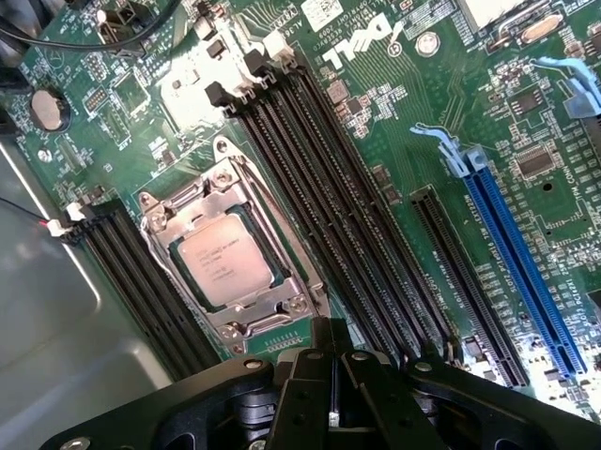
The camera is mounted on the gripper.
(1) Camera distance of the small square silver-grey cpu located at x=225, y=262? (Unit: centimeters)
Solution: 17.9 cm
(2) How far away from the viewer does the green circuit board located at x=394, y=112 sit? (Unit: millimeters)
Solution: 141 mm
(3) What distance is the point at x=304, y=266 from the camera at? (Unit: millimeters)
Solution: 173 mm
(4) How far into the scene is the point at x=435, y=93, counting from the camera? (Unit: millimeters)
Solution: 135 mm
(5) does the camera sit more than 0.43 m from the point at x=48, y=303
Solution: No
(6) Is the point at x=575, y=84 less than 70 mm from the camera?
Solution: No
